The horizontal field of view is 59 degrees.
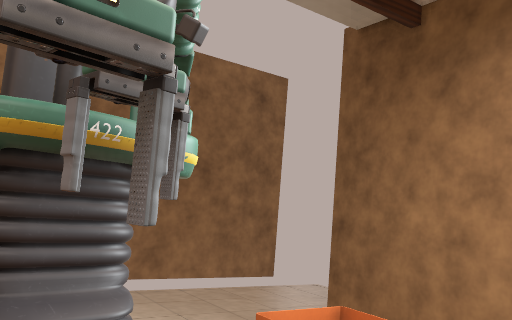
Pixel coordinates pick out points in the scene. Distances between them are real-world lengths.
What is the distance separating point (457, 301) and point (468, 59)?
6.898 feet

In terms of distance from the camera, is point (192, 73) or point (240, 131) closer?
point (192, 73)

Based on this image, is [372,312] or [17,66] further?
[372,312]

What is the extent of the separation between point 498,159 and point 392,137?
1.10m

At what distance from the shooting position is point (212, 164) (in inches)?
263.31

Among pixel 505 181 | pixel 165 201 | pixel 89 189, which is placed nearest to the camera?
pixel 89 189

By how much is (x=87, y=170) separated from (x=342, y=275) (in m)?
4.45

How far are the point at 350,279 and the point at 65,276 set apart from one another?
172.12 inches

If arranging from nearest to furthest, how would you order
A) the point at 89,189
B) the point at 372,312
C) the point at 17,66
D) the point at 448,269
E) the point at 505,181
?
1. the point at 89,189
2. the point at 17,66
3. the point at 505,181
4. the point at 448,269
5. the point at 372,312

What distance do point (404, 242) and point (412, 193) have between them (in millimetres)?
473

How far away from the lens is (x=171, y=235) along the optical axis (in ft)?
20.57

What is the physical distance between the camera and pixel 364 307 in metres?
4.62

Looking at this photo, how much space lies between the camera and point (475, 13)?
13.214ft

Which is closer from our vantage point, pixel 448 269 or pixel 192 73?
pixel 448 269

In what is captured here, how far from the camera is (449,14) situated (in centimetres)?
424.3

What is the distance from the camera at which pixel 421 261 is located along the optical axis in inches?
163.41

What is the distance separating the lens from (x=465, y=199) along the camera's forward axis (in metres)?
3.88

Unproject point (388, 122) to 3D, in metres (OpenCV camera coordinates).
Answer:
(1.363, -0.386, 4.668)

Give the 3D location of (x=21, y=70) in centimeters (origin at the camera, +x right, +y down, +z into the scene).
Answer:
(-49.0, -18.7, 94.8)

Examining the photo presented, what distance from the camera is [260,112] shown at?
722.8 cm

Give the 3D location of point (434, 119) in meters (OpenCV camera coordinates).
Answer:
(1.664, -0.378, 4.230)

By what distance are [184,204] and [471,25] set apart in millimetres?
4181

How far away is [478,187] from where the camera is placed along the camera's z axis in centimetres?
380.1
